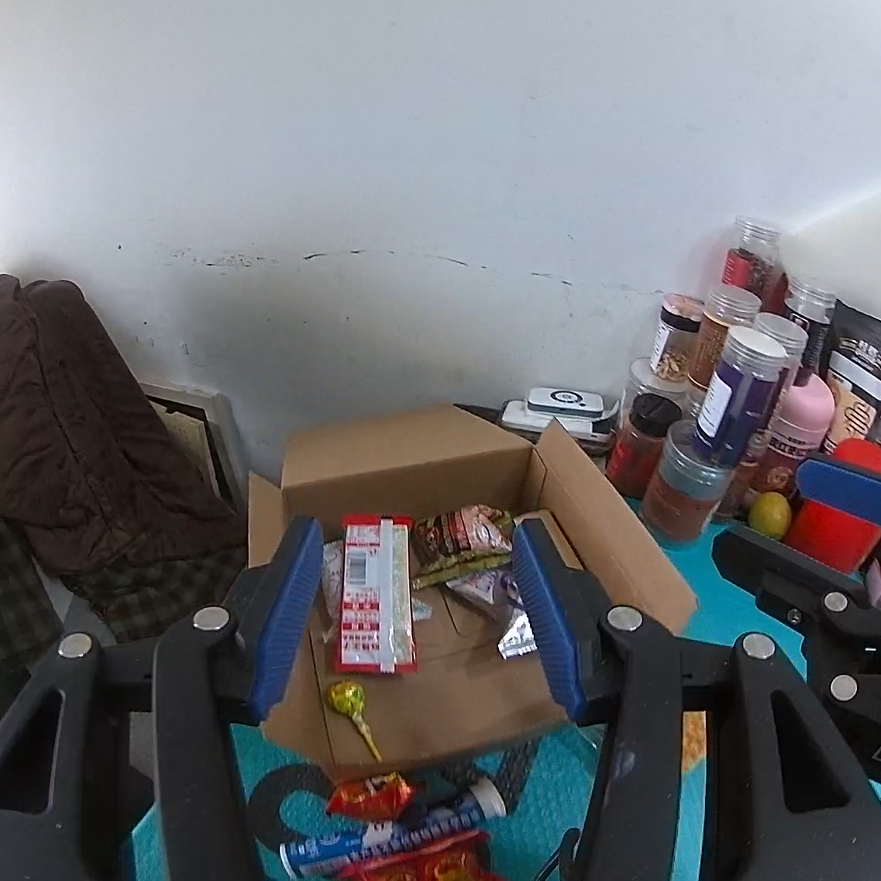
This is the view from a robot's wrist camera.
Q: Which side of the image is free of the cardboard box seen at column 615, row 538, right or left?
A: left
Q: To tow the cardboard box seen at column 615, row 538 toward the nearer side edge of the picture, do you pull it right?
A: yes
